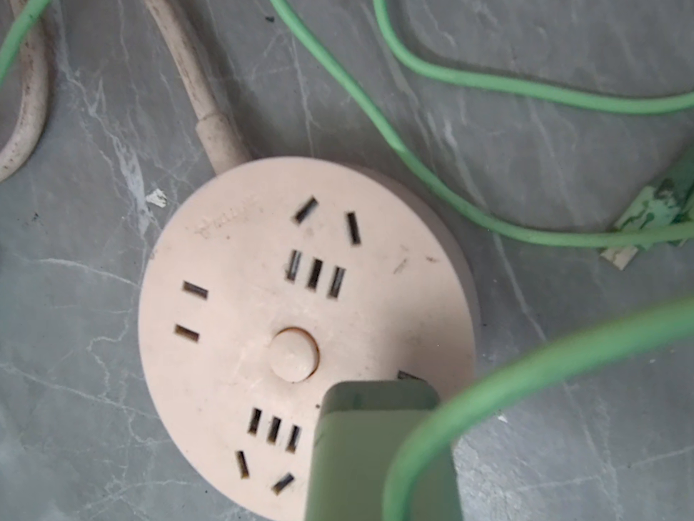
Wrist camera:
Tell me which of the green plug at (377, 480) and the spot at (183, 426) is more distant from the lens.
The spot at (183, 426).
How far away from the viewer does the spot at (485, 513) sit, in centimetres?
Approx. 15.2 centimetres.
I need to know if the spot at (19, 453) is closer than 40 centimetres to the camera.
Yes.
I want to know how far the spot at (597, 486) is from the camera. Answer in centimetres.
Approx. 14.0 centimetres.
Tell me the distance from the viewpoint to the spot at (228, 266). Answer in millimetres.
Approx. 138 millimetres.
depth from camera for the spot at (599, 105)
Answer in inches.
Approx. 5.1 inches.
